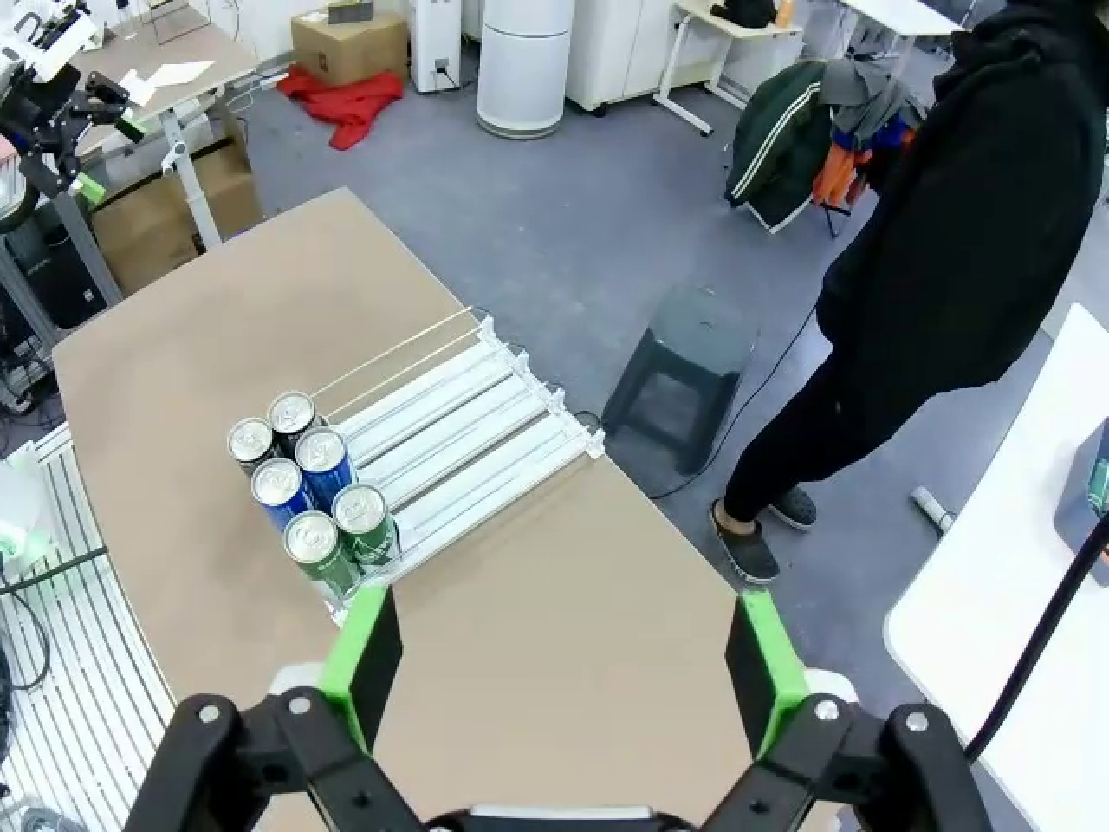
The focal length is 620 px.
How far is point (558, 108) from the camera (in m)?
2.481
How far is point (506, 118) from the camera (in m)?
2.445
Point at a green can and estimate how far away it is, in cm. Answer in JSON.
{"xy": [359, 510], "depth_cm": 56.0}
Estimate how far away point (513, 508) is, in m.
0.726
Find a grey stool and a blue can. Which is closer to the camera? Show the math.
Grey stool: at (695, 342), depth: about 149.9 cm
Blue can: at (279, 486), depth: about 56.2 cm
Depths: 56.2 < 149.9
Answer: blue can
